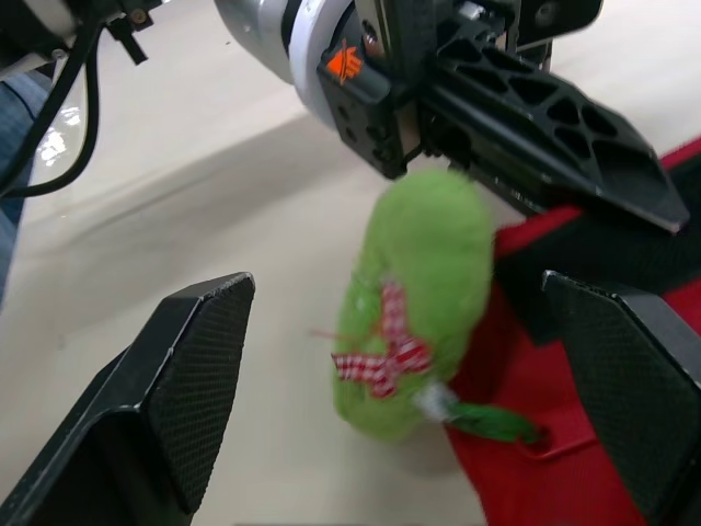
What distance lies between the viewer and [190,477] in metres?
0.067

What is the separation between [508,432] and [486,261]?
41mm

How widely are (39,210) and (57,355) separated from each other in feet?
0.398

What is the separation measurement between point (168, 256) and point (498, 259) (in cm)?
16.0

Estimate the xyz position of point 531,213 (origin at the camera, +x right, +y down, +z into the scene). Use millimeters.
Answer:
(48, -14, 114)

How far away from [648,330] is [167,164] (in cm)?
25.7

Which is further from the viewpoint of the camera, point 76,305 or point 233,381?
point 76,305

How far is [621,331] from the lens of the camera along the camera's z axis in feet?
0.234

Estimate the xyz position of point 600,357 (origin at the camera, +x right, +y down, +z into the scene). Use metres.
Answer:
(0.046, 0.017, 0.078)

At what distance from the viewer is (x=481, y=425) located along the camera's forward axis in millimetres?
101

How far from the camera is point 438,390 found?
102 mm

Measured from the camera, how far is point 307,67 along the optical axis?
0.139 m

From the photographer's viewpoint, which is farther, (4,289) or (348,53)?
(4,289)

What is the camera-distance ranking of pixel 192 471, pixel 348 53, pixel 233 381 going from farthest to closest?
pixel 348 53 → pixel 233 381 → pixel 192 471

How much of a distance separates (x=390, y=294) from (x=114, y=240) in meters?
0.177

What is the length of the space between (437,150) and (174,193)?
0.162 m

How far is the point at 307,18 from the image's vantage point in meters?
0.132

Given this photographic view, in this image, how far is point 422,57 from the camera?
0.380ft

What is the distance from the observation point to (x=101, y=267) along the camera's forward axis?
21.0cm

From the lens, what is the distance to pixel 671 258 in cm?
9.3

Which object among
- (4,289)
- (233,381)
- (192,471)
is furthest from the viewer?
(4,289)

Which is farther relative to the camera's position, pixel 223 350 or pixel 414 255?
pixel 414 255

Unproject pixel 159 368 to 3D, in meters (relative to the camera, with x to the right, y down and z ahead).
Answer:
(-0.028, 0.015, 0.061)
